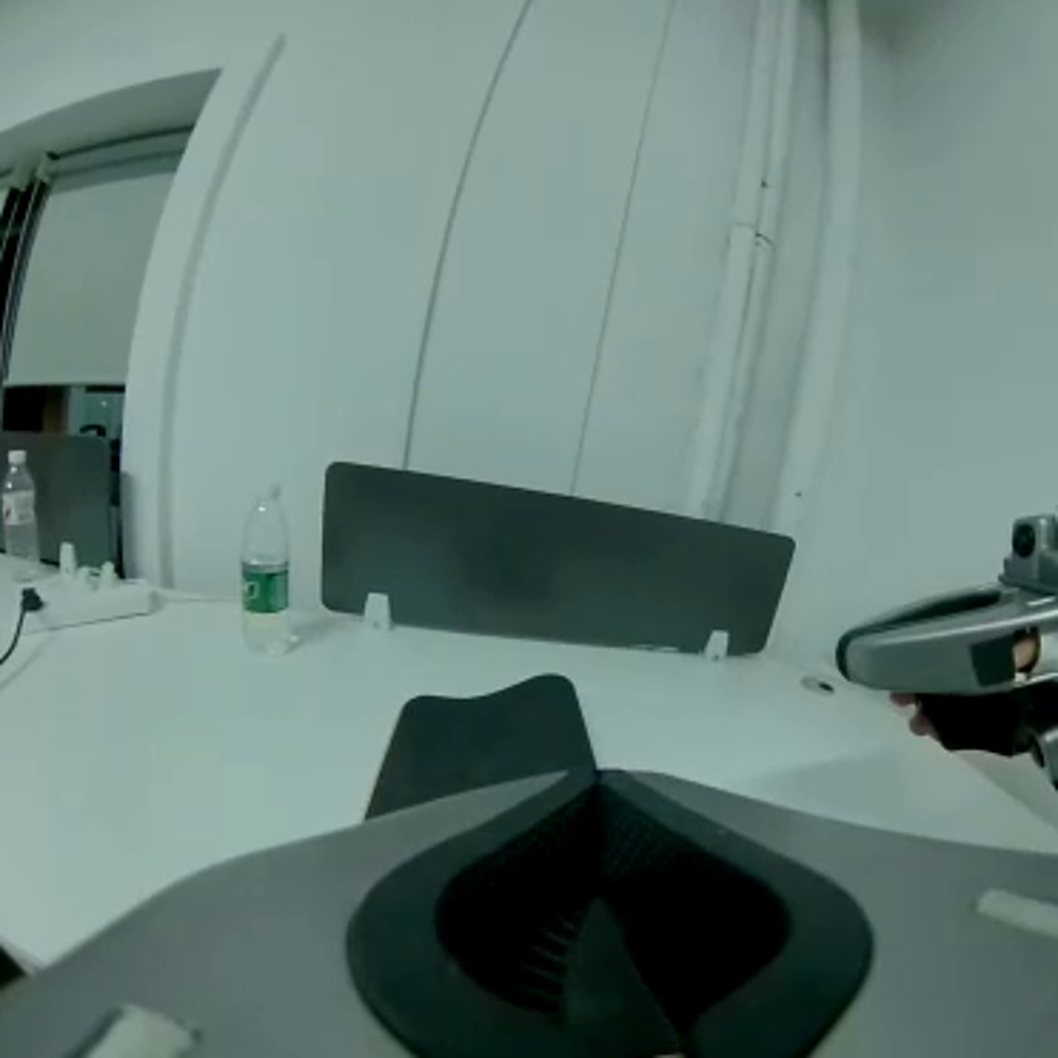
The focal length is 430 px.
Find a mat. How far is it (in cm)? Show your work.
Position in the image: (480, 731)
Endpoints: (382, 760), (580, 714)
Size in the image = √((580 − 382)² + (760 − 714)²) = 203 px
Real size ≈ 21.0 cm
Distance = focal length × real size / size in the image = 430 × 21.0 / 203 = 44.5 cm
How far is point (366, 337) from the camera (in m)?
0.620
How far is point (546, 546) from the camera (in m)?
0.662
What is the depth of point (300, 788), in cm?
31.3
